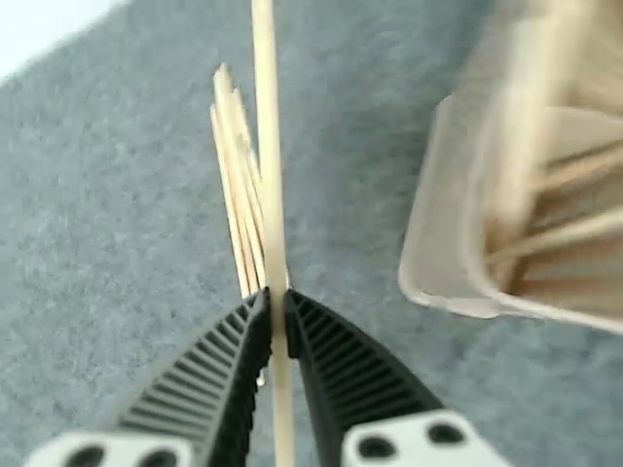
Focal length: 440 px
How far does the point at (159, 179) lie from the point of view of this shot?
The z-distance from the camera to the point at (159, 179) is 31.4 cm.
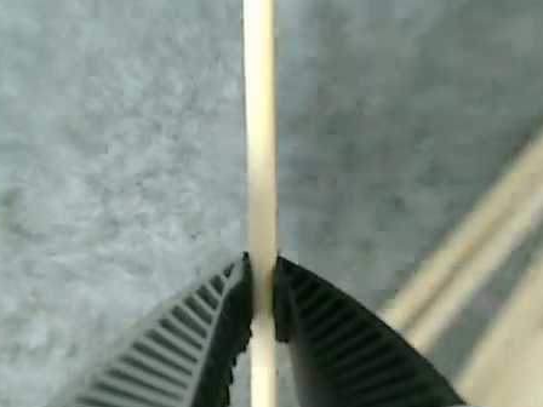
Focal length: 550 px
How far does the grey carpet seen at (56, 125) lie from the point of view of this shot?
The z-distance from the camera to the grey carpet seen at (56, 125) is 14.7 cm.
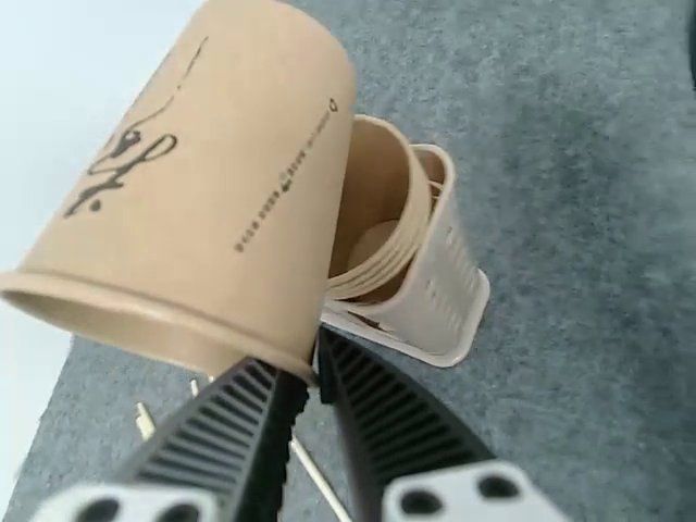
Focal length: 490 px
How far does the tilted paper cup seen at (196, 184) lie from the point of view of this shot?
The z-distance from the camera to the tilted paper cup seen at (196, 184) is 10.4 cm.
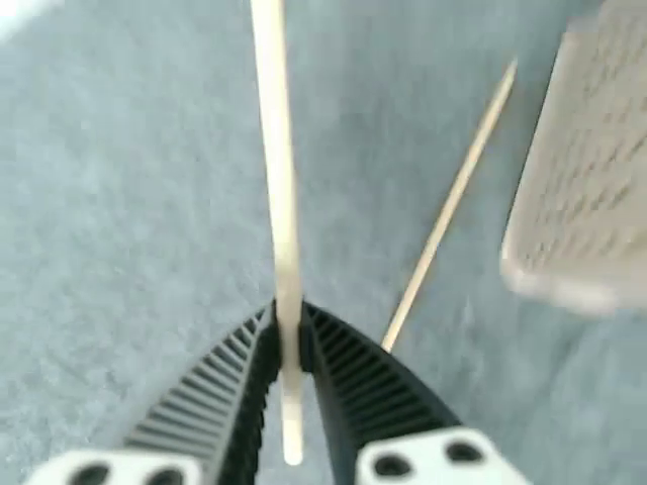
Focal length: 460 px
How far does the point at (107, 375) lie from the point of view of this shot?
The z-distance from the camera to the point at (107, 375) is 28.1 cm.
